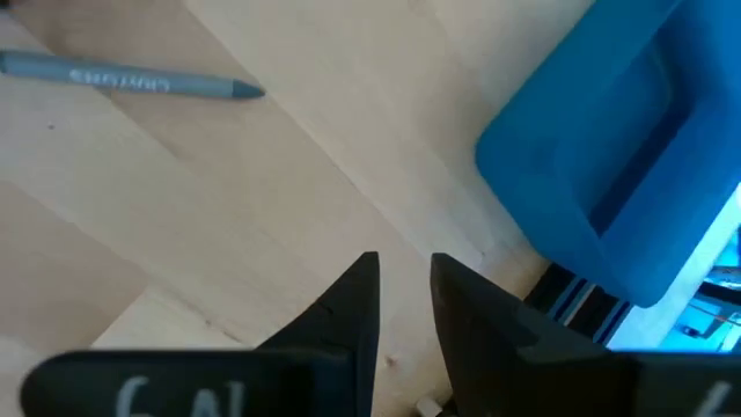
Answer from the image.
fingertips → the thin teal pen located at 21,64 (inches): 6
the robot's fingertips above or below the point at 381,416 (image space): above
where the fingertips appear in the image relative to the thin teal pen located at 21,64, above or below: below
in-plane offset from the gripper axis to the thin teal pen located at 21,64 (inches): 5 to the left / 2 up
